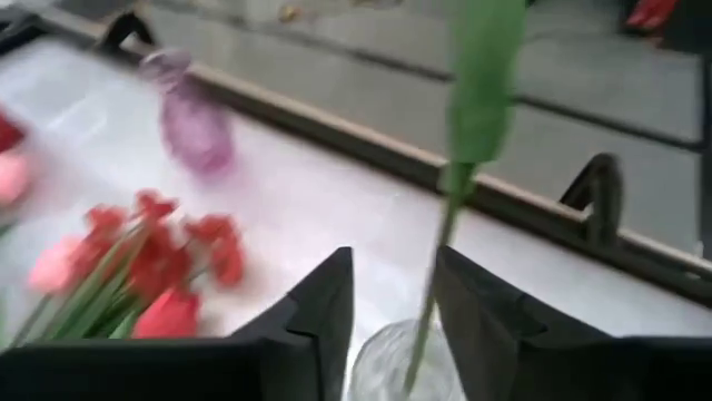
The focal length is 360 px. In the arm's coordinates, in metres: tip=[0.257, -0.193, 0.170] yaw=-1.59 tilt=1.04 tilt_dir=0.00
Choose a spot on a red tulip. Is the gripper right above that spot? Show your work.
Red tulip: pixel (169, 318)
Where the gripper would land: (386, 388)
Gap right in the image ≈ -0.143 m
Gap up in the image ≈ 0.034 m
Image right, in the arm's axes = (cos(yaw), sin(yaw)) = (cos(-1.59), sin(-1.59)) = (-0.019, -1.000)
Image up, in the arm's axes = (-sin(yaw), cos(yaw)) = (1.000, -0.019)
Move = gap right · image right + gap up · image up = -0.143 · (-0.019, -1.000) + 0.034 · (1.000, -0.019) = (0.037, 0.142) m
Goal = tip + move = (0.257, -0.193) + (0.037, 0.142) = (0.294, -0.051) m
Length of the move = √(0.037² + 0.142²) = 0.147 m
Lined up (within 0.02 m)? 0.147 ≥ 0.02, so no
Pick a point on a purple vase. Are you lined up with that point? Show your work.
Purple vase: pixel (194, 120)
Where the gripper would land: (386, 388)
Gap right in the image ≈ -0.161 m
Gap up in the image ≈ 0.199 m
Image right, in the arm's axes = (cos(yaw), sin(yaw)) = (cos(-1.59), sin(-1.59)) = (-0.019, -1.000)
Image up, in the arm's axes = (-sin(yaw), cos(yaw)) = (1.000, -0.019)
Move = gap right · image right + gap up · image up = -0.161 · (-0.019, -1.000) + 0.199 · (1.000, -0.019) = (0.202, 0.157) m
Goal = tip + move = (0.257, -0.193) + (0.202, 0.157) = (0.459, -0.036) m
Length of the move = √(0.202² + 0.157²) = 0.256 m
Lined up (within 0.02 m)? 0.256 ≥ 0.02, so no
